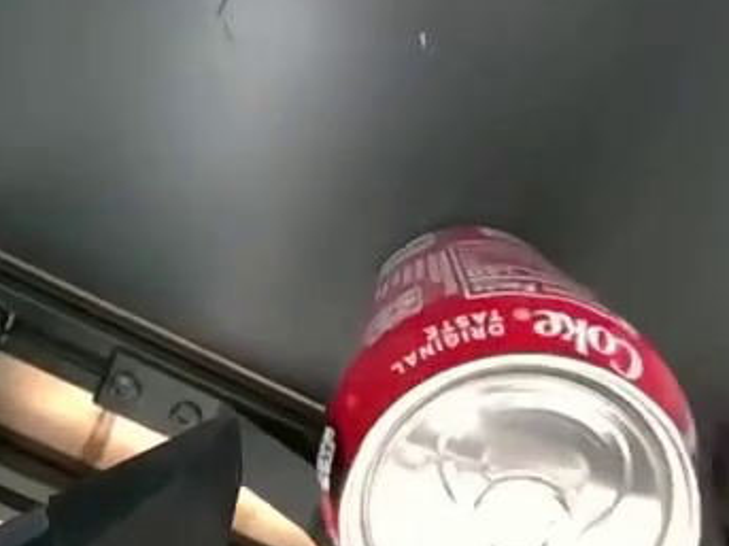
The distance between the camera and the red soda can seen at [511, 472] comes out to ten centimetres.
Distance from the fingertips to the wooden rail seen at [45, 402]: seventeen centimetres.
